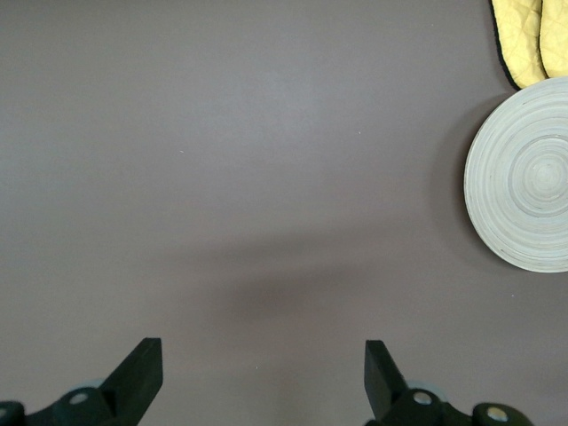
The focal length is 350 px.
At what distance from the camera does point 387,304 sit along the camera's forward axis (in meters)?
0.58

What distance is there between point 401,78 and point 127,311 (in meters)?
0.58

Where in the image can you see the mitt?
(528,40)

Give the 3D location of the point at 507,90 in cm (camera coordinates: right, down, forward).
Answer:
(34.6, -19.9, 53.4)

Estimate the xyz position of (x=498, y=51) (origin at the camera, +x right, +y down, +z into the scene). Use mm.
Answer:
(326, -254, 525)

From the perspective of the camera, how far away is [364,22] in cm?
51.4

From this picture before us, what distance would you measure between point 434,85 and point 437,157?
0.364ft

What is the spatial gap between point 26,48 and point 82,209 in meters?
0.25

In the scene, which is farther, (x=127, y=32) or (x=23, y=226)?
(x=23, y=226)

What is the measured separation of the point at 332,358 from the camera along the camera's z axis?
1.956 ft

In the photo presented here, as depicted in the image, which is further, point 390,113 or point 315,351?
point 315,351

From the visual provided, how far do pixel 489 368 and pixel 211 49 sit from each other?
0.71m

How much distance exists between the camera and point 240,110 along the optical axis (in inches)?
20.83

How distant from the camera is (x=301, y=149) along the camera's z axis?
1.767ft

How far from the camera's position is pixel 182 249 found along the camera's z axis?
559mm

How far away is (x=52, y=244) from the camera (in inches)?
21.96

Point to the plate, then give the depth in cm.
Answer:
(524, 177), 54.2 cm

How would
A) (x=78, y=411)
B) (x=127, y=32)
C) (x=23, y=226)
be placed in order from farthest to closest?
(x=23, y=226) → (x=127, y=32) → (x=78, y=411)

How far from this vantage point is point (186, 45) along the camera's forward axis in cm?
51.4
